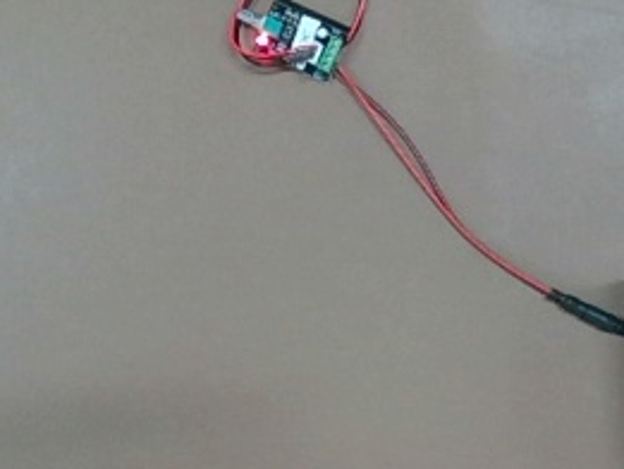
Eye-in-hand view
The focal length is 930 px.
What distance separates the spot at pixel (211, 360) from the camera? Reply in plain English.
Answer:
The scene depth at the spot at pixel (211, 360) is 0.588 m.
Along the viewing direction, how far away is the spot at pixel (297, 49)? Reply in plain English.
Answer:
The spot at pixel (297, 49) has a depth from the camera of 0.566 m.
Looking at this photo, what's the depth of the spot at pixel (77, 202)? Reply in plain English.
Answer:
The distance from the camera to the spot at pixel (77, 202) is 0.592 m.
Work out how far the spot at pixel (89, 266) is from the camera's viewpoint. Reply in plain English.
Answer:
The spot at pixel (89, 266) sits 0.593 m from the camera.
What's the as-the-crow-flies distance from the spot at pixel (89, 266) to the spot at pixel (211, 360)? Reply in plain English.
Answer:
As the crow flies, the spot at pixel (89, 266) to the spot at pixel (211, 360) is 0.096 m.
